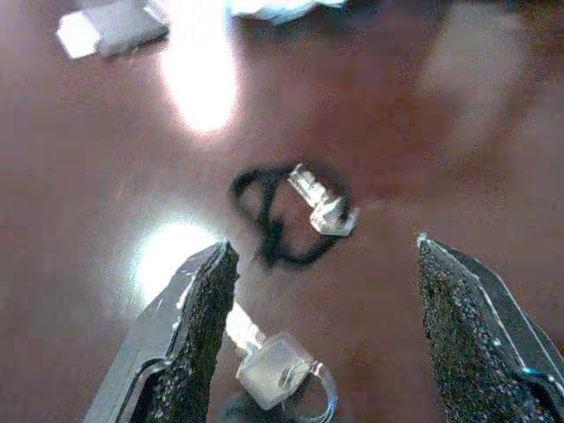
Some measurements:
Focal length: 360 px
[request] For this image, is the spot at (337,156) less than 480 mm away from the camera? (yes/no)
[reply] Yes.
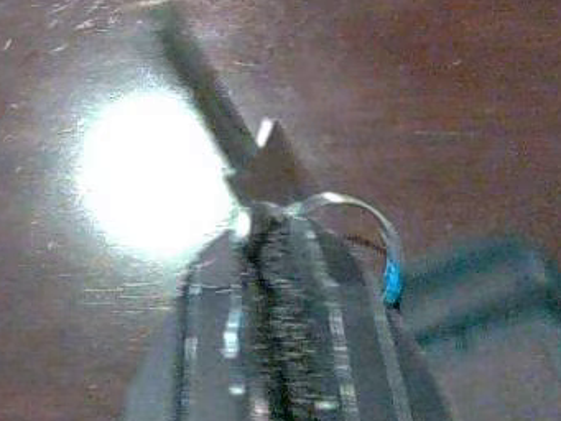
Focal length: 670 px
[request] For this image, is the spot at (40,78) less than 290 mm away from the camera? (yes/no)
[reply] Yes.
